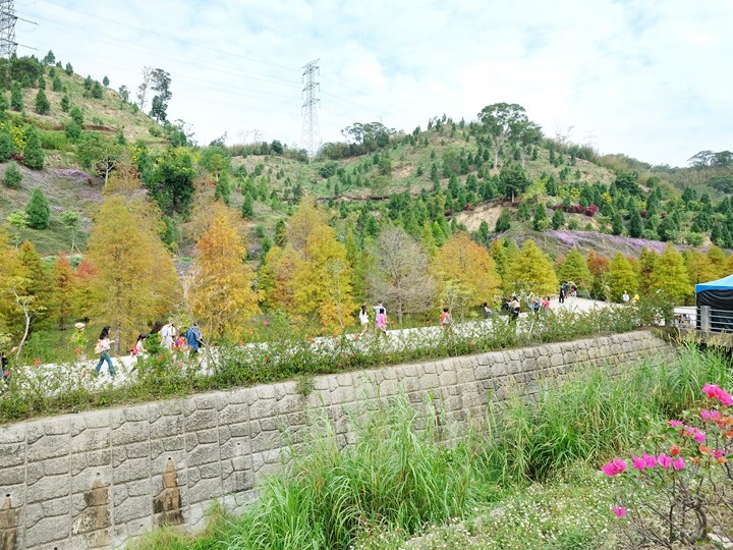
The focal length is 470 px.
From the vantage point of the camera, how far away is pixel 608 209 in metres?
46.7

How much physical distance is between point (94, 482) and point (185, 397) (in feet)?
4.51

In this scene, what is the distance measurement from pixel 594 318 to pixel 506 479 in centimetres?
663

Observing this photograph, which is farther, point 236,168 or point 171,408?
point 236,168

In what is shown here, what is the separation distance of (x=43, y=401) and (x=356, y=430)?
3.82 metres

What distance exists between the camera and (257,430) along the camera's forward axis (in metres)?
6.67

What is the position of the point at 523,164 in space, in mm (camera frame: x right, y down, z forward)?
(22395, -15964, 68846)

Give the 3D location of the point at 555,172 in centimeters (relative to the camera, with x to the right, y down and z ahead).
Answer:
(2575, -1416, 6618)

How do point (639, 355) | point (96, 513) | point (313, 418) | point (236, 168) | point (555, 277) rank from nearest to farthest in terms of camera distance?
point (96, 513)
point (313, 418)
point (639, 355)
point (555, 277)
point (236, 168)

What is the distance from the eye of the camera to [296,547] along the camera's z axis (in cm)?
447

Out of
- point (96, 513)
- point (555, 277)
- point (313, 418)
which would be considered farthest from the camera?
point (555, 277)

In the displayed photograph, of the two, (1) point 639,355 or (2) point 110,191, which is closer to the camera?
(1) point 639,355

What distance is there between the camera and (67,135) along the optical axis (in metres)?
45.2

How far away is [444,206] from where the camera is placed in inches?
1948

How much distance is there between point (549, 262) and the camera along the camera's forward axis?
96.5 ft

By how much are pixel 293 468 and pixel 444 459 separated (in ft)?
5.47

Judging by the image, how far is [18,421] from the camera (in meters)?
5.39

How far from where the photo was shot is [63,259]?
22.1 metres

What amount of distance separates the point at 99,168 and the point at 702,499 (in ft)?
155

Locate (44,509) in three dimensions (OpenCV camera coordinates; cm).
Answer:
(-362, 263, 522)

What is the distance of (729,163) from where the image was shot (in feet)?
265

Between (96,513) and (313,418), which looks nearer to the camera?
(96,513)

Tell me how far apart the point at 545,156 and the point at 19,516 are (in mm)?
80401
